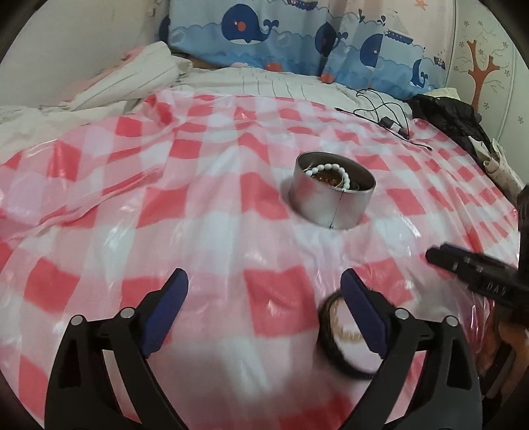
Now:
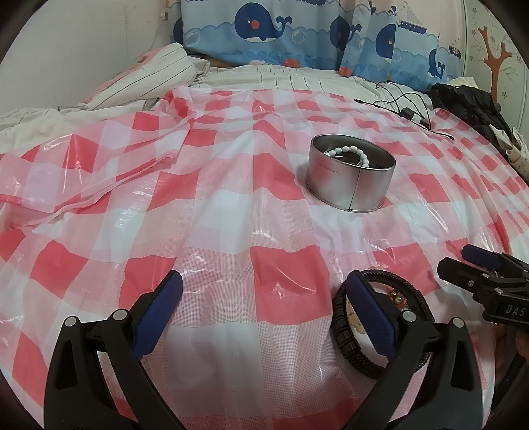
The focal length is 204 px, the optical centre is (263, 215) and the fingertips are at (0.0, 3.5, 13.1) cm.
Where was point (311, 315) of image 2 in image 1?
[301, 329]
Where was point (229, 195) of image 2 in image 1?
[218, 216]
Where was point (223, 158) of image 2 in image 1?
[210, 175]
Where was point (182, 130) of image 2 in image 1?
[167, 141]
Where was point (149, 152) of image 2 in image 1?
[135, 164]
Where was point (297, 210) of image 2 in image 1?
[282, 230]
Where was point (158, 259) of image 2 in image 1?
[153, 280]
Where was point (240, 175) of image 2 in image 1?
[228, 195]
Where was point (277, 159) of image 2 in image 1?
[263, 177]
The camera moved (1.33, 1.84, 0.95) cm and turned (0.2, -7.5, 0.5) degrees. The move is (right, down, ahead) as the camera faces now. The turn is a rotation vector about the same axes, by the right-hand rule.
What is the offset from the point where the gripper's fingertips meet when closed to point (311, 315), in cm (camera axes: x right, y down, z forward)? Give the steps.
Same point in image 1: (301, 329)
Lens distortion: large, but it mostly cancels out here
With the camera's turn undone = (301, 329) rotated by (-0.2, 7.5, -0.5) degrees = (331, 333)
Disparity in x = 331 - 311 = 20 px
Pixels from centre = 331 - 263 = 68 px
Depth = (focal length * move right - pixels from centre * move ahead) / disparity = (204 * 1.33 - 68 * 0.95) / 20 = (271.32 - 64.6) / 20 = 206.72 / 20 = 10.3 cm
Right of the camera ~ 2.7 cm
Down from the camera ~ 5.7 cm
From the fingertips = (right, down, depth) - fingertips = (2.7, 5.7, 10.3) - (0.0, 3.5, 13.1) = (2.7, 2.2, -2.8) cm
Between the fingers? maybe
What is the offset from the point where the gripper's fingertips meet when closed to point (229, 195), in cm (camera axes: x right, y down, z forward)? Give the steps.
Same point in image 1: (218, 216)
Lens distortion: small
With the camera's turn undone = (218, 216) rotated by (-0.2, 7.5, -0.5) degrees = (245, 217)
Disparity in y = 217 - 195 = 22 px
Pixels from centre = 217 - 215 = 2 px
Depth = (focal length * move down - pixels from centre * move ahead) / disparity = (204 * 1.84 - 2 * 0.95) / 22 = (375.36 - 1.9) / 22 = 373.46 / 22 = 17.0 cm
Right of the camera = (x - centre x) * depth / focal length = (229 - 263) * 17.0 / 204 = -2.8 cm
Down from the camera = (y - centre y) * depth / focal length = (195 - 215) * 17.0 / 204 = -1.7 cm
From the fingertips = (right, down, depth) - fingertips = (-2.8, -1.7, 17.0) - (0.0, 3.5, 13.1) = (-2.8, -5.2, 3.9) cm
Between the fingers? no
